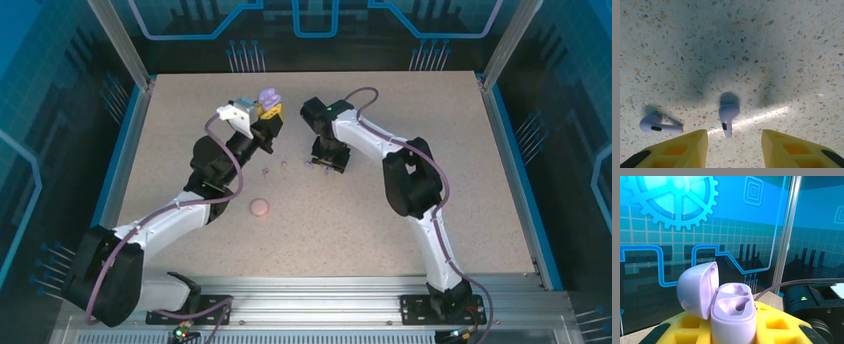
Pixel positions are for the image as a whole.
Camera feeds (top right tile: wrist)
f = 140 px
gripper line-up move for the purple earbud at (728, 114): left: 0.4 cm and up: 1.0 cm
the purple earbud at (728, 114) approach depth from the gripper tips: 1.1 cm
